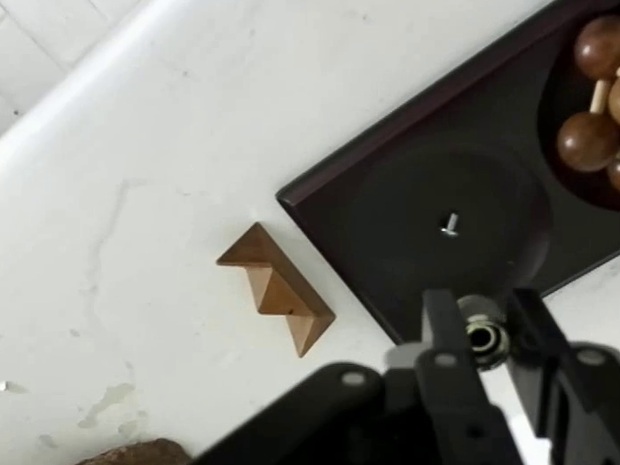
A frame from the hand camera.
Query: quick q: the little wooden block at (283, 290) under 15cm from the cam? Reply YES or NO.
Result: NO
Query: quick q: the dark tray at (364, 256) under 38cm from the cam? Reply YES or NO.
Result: YES
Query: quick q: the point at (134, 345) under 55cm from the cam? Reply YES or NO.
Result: YES
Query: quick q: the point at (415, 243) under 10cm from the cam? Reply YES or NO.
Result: NO
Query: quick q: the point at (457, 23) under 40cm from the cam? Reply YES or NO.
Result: YES
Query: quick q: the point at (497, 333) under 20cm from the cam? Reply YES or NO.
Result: YES
